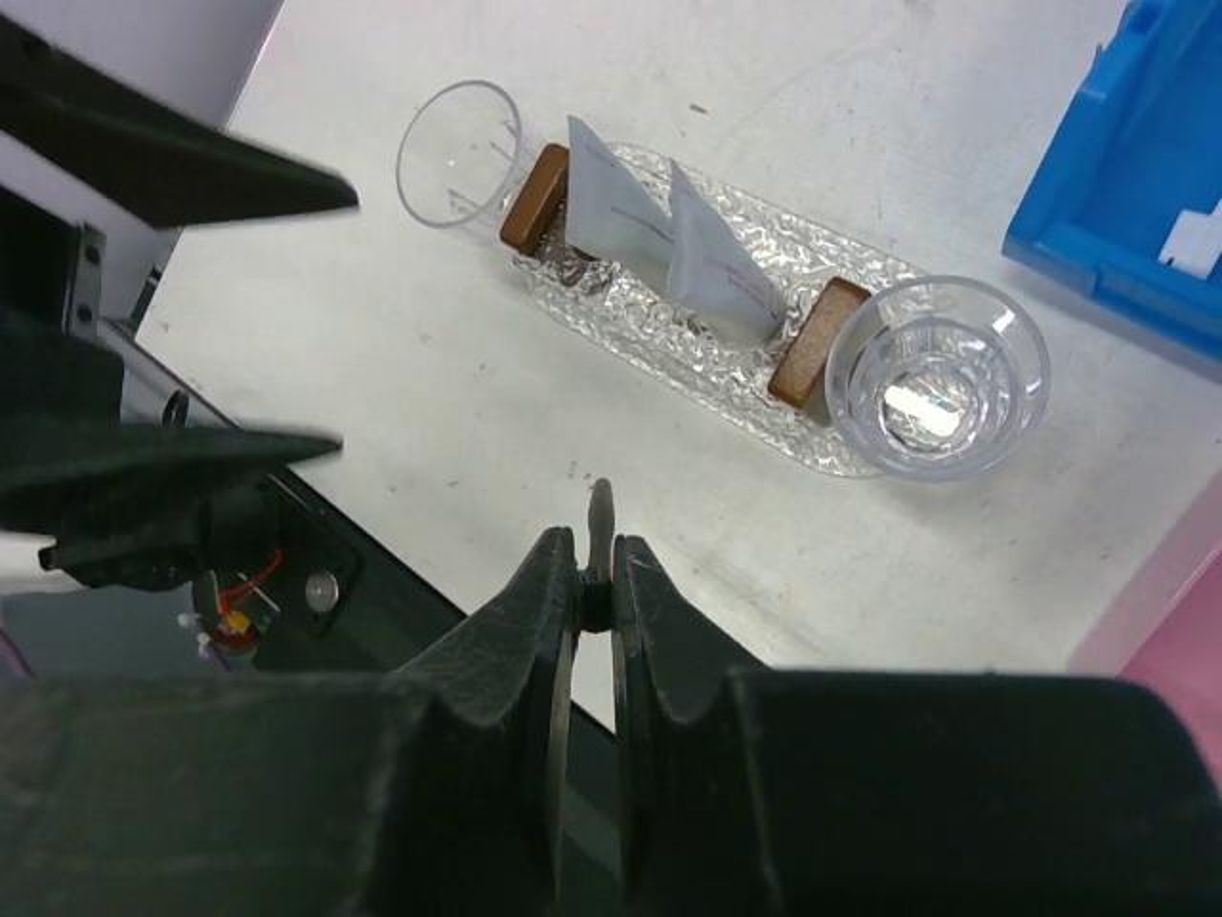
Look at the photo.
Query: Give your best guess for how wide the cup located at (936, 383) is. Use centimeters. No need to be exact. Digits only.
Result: 9
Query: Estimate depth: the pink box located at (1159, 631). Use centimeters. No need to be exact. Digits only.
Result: 33
